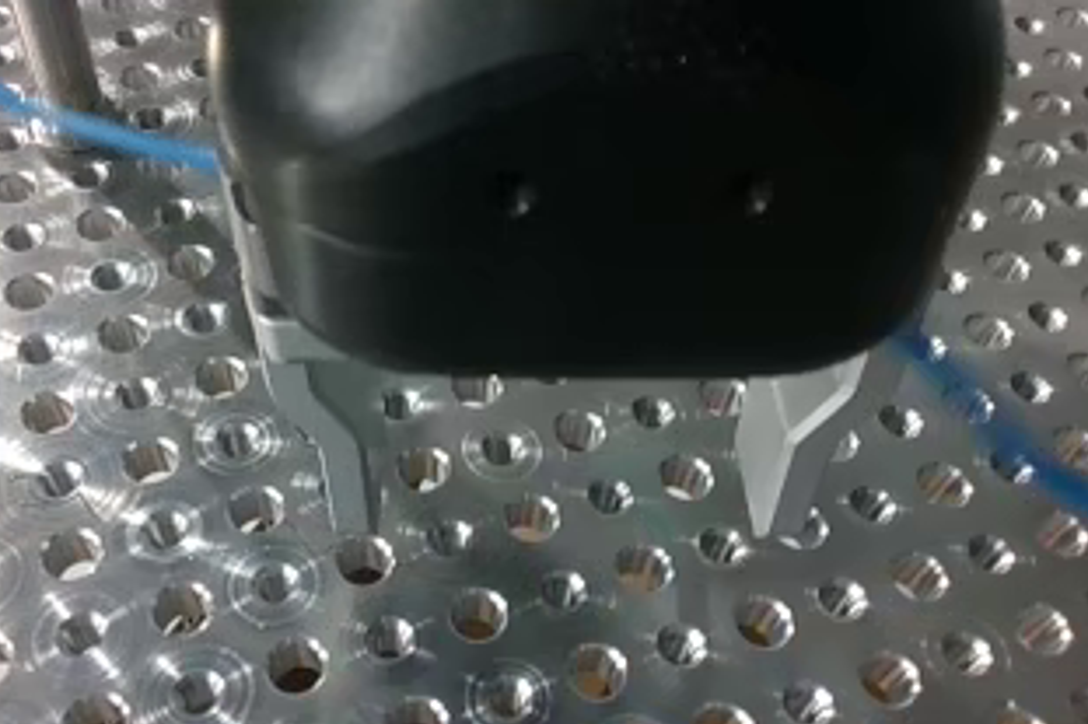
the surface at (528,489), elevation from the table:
0.0 cm
